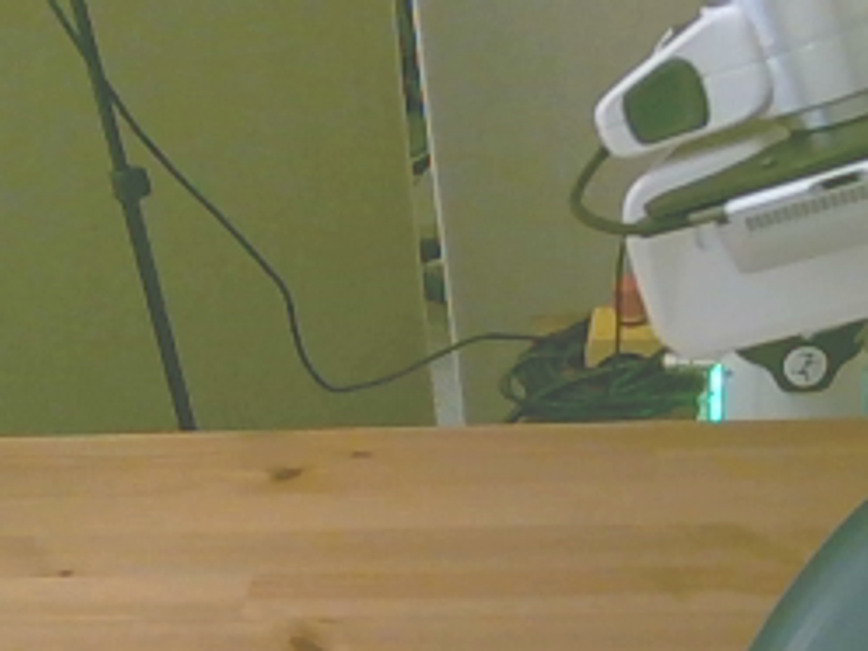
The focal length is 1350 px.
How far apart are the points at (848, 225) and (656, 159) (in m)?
0.068
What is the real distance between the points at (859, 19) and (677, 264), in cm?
11.4
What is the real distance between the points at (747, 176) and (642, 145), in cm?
3.7
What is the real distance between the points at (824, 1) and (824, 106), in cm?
3.1
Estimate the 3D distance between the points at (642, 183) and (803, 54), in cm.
7.9
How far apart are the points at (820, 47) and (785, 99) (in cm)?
2.0
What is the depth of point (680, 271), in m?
0.485
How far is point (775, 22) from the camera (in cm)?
40.4
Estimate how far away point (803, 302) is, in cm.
47.4
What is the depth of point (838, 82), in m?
0.405
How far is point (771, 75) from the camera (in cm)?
41.4
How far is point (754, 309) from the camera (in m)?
0.482
